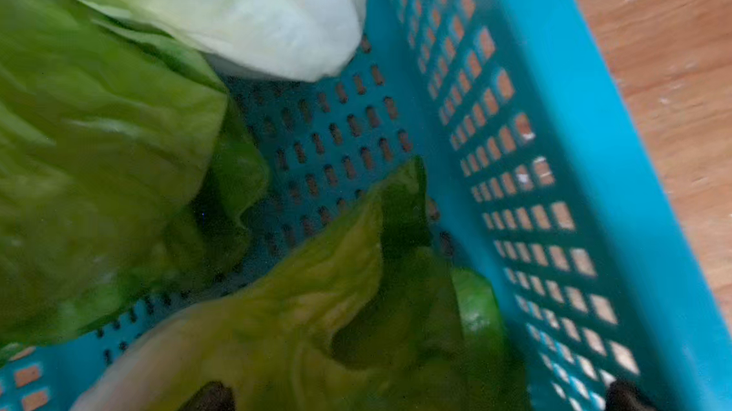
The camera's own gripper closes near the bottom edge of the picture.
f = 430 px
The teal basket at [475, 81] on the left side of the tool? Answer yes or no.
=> No
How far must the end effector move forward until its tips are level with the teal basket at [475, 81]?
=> 2 inches
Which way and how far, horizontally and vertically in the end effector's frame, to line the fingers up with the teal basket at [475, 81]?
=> 1 inch to the right, then 2 inches up
